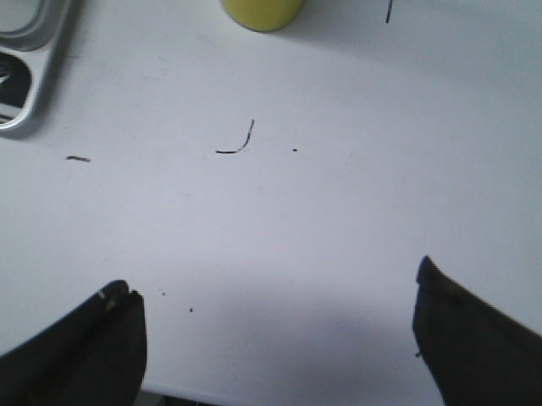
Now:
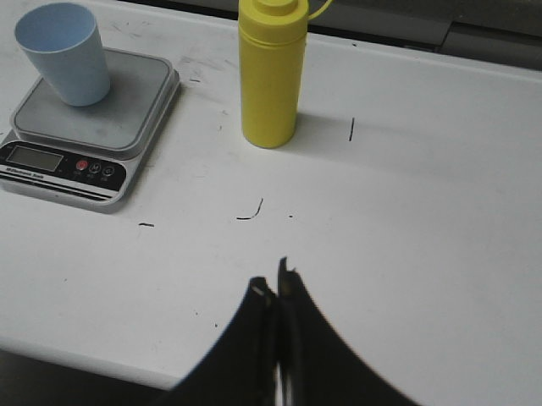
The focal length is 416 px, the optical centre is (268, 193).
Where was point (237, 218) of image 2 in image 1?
[216, 152]
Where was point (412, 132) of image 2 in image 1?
[476, 11]
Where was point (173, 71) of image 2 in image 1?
out of view
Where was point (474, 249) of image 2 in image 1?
[537, 201]
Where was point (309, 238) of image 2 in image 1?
[319, 185]
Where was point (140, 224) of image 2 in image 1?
[68, 158]
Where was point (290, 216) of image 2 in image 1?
[295, 150]
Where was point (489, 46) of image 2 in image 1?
out of view
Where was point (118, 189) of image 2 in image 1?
[21, 104]
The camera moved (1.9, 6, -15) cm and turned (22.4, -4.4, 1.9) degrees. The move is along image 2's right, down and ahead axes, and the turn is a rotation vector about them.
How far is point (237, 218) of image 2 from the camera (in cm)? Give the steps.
Same point in image 1: (216, 152)
Lens distortion: small
With the camera's turn undone = (216, 152) rotated by (-22.4, 4.4, -1.9) degrees = (249, 319)
Parallax in y = 319 - 218 = 101 px
Pixels from centre = 319 - 193 = 126 px
Depth = (focal length × move down - pixels from centre × move ahead) / parallax = (416 × 6 - 126 × (-15)) / 101 = (2496 - (-1890)) / 101 = 4386 / 101 = 43.4 cm
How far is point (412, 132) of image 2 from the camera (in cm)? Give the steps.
Same point in image 1: (476, 11)
Lens distortion: small
With the camera's turn undone = (476, 11) rotated by (-22.4, 4.4, -1.9) degrees = (494, 174)
Parallax in x = 494 - 412 = 82 px
Pixels from centre = 494 - 268 = 226 px
Depth = (focal length × move right - pixels from centre × move ahead) / parallax = (416 × 1.9 - 226 × (-15)) / 82 = (790.4 - (-3390)) / 82 = 4180.4 / 82 = 51.0 cm
